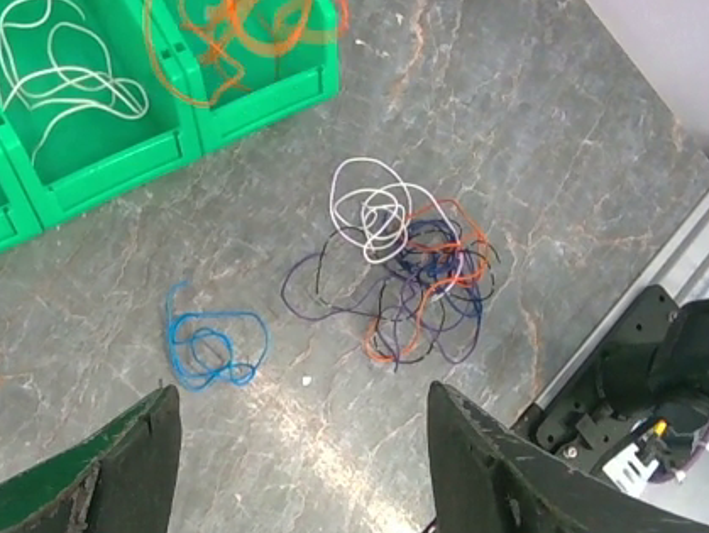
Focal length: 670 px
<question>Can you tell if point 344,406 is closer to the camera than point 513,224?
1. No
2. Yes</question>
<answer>2. Yes</answer>
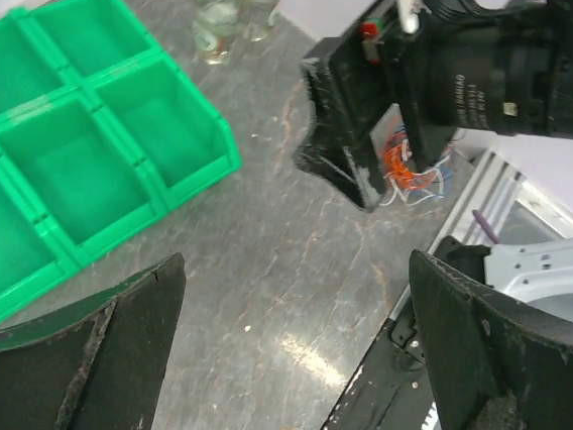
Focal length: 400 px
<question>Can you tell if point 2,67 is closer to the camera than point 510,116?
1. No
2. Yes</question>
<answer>1. No</answer>
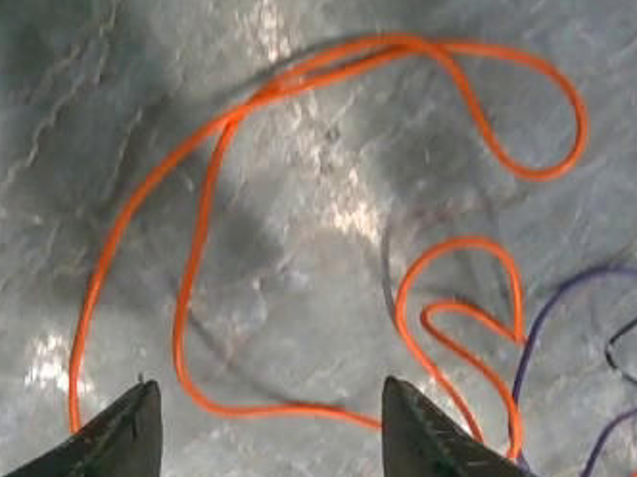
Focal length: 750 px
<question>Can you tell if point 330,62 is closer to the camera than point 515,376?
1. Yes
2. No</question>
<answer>1. Yes</answer>
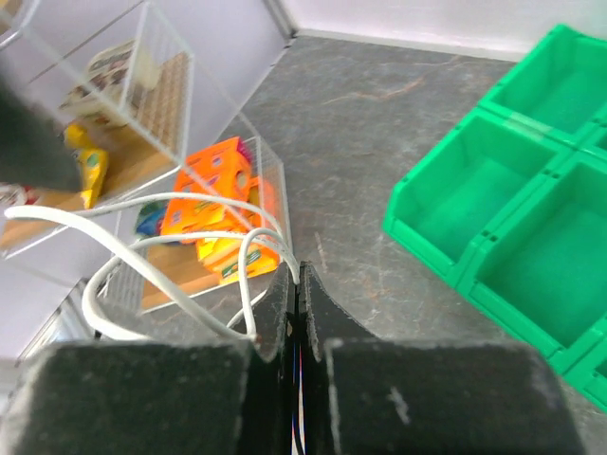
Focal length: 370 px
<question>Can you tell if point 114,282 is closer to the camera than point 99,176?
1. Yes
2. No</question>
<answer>2. No</answer>
